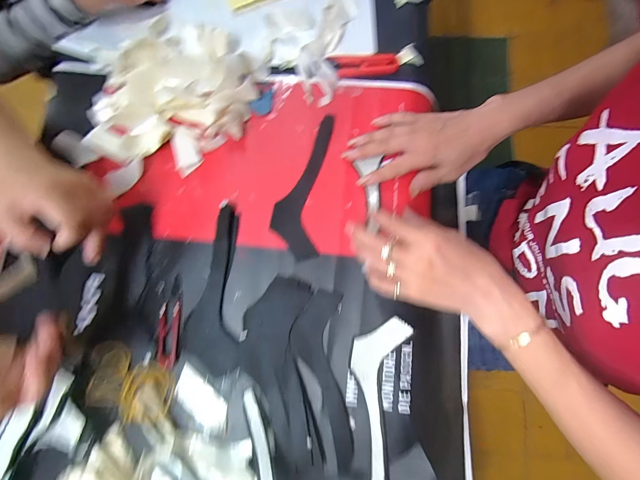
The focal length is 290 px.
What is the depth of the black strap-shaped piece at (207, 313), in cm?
33.3
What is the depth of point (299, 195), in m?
0.35
